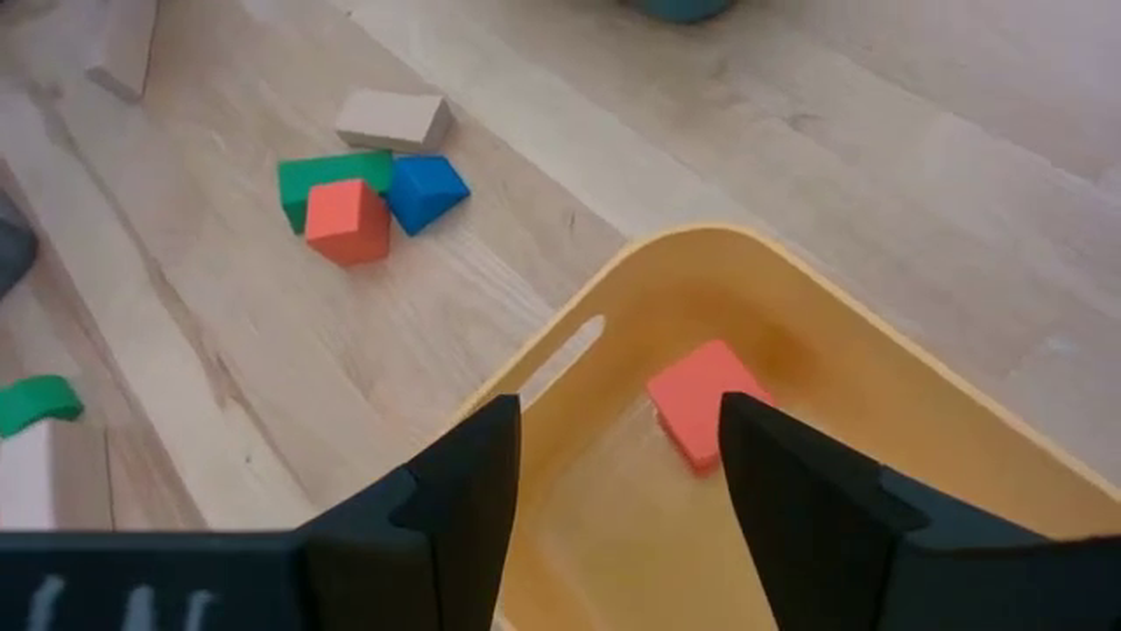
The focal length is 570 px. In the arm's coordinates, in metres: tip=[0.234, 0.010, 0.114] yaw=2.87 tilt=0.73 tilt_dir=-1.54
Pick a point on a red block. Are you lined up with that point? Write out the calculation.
Red block: pixel (705, 404)
Spot straight below the gripper: (672, 464)
Error right in the image ≈ 0.015 m
Error up in the image ≈ 0.016 m
Image right, in the arm's axes = (cos(yaw), sin(yaw)) = (cos(2.87), sin(2.87)) = (-0.963, 0.268)
Image up, in the arm's axes = (-sin(yaw), cos(yaw)) = (-0.268, -0.963)
Move = error right · image right + error up · image up = 0.015 · (-0.963, 0.268) + 0.016 · (-0.268, -0.963) = (-0.019, -0.011) m
Target = tip + move = (0.234, 0.010) + (-0.019, -0.011) = (0.215, -0.001) m
Distance to move = √((-0.019)² + (-0.011)²) = 0.022 m
Lined up (within 0.02 m)? 0.022 ≥ 0.02, so no
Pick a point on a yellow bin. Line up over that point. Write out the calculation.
Yellow bin: pixel (841, 351)
Spot straight below the gripper: (672, 464)
Error right in the image ≈ 0.057 m
Error up in the image ≈ 0.028 m
Image right, in the arm's axes = (cos(yaw), sin(yaw)) = (cos(2.87), sin(2.87)) = (-0.963, 0.268)
Image up, in the arm's axes = (-sin(yaw), cos(yaw)) = (-0.268, -0.963)
Move = error right · image right + error up · image up = 0.057 · (-0.963, 0.268) + 0.028 · (-0.268, -0.963) = (-0.062, -0.012) m
Target = tip + move = (0.234, 0.010) + (-0.062, -0.012) = (0.172, -0.002) m
Distance to move = √((-0.062)² + (-0.012)²) = 0.063 m
Already lined up (within 0.02 m)? 0.063 ≥ 0.02, so no
